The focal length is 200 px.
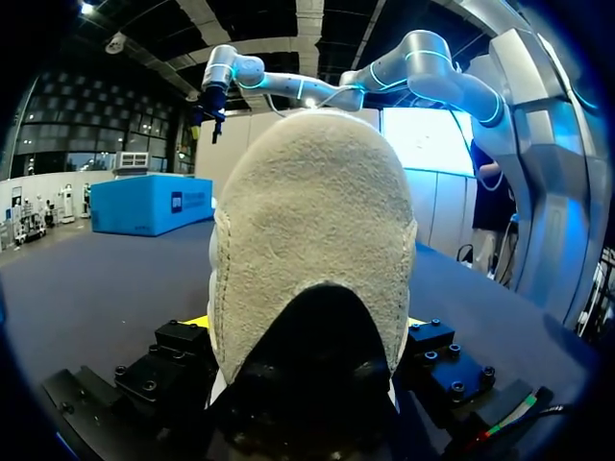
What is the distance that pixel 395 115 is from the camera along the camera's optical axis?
165.0 centimetres

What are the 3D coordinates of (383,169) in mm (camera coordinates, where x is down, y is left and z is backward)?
(-21, -24, -58)

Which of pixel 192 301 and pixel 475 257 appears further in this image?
pixel 475 257

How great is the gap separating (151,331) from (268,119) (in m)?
2.610

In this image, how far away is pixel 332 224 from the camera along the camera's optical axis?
5.5 centimetres

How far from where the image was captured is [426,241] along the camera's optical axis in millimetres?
2212

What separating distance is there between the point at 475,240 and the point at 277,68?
19.201ft

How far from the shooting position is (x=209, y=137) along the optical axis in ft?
7.667

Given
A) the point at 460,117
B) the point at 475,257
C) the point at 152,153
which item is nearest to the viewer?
the point at 460,117

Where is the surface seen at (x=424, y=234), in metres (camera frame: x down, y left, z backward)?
(-0.005, -1.451, -2.192)

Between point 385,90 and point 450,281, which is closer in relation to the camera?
point 450,281

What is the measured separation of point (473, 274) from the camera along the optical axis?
253 mm

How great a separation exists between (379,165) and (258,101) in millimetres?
5909

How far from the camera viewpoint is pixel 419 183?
206.4 cm

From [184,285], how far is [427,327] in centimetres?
22.3

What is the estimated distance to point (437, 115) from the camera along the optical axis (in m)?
1.373

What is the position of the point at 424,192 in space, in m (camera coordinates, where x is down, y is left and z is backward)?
(-0.506, -1.403, -2.079)

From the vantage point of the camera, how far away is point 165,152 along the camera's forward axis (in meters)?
4.836

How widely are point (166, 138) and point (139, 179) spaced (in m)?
6.619

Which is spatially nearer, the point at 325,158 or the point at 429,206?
the point at 325,158

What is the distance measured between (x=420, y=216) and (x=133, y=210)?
8.310 feet

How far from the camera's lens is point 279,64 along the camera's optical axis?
3.894 m

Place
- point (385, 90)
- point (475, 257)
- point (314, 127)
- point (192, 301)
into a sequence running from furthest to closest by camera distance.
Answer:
1. point (475, 257)
2. point (385, 90)
3. point (192, 301)
4. point (314, 127)
